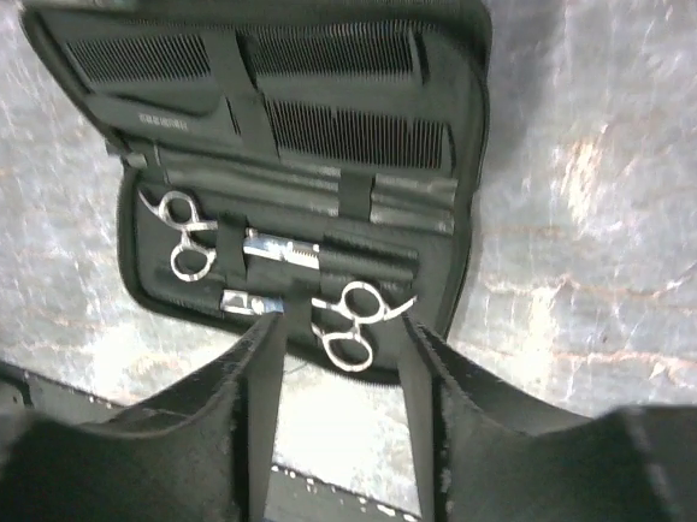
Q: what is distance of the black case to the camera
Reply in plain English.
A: Roughly 22.5 cm.
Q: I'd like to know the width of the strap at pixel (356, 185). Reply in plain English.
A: roughly 1.8 cm
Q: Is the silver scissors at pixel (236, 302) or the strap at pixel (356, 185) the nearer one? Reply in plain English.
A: The strap is nearer the lens.
